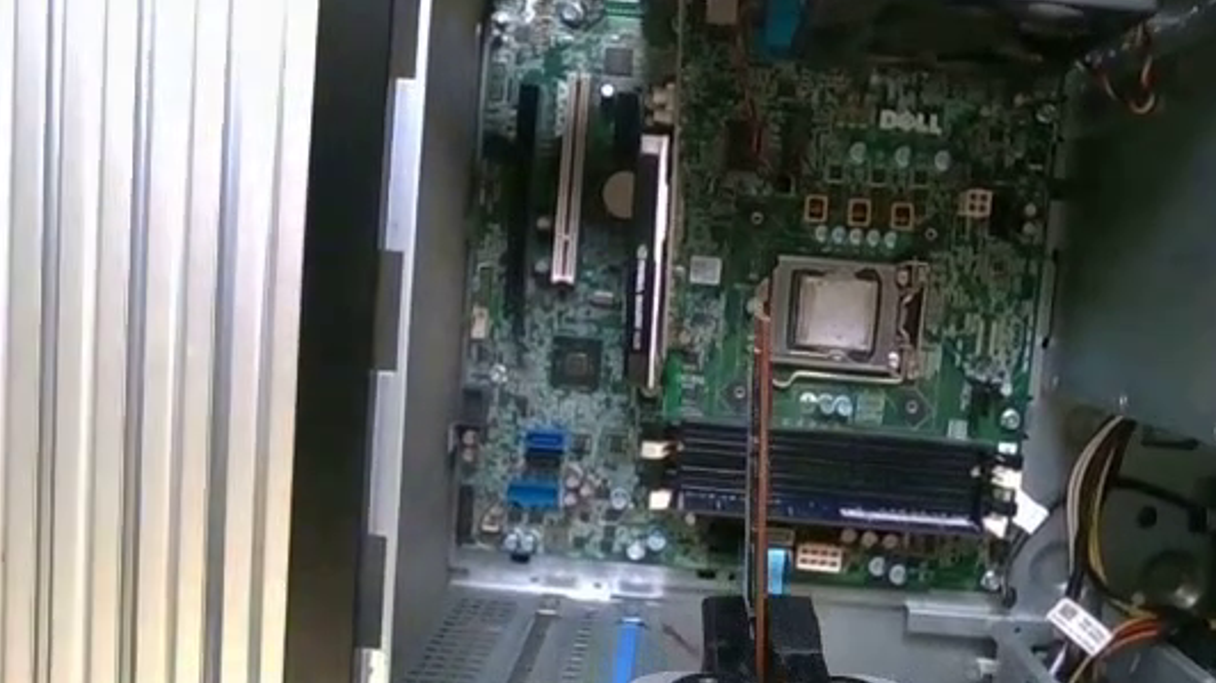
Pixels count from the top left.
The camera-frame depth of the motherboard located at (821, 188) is 39 centimeters.
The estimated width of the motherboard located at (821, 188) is 25 centimeters.
